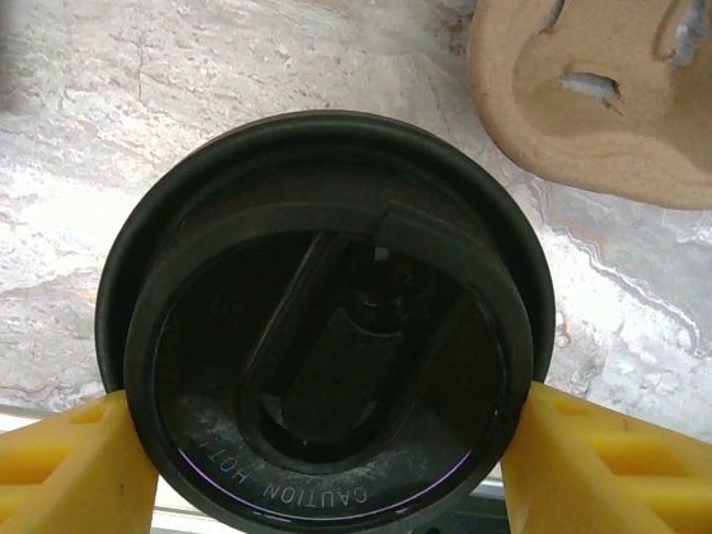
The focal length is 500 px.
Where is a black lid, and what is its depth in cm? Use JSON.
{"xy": [327, 286], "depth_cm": 7.7}
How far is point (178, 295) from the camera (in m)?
0.08
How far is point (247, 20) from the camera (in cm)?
16.8
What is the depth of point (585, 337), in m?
0.21
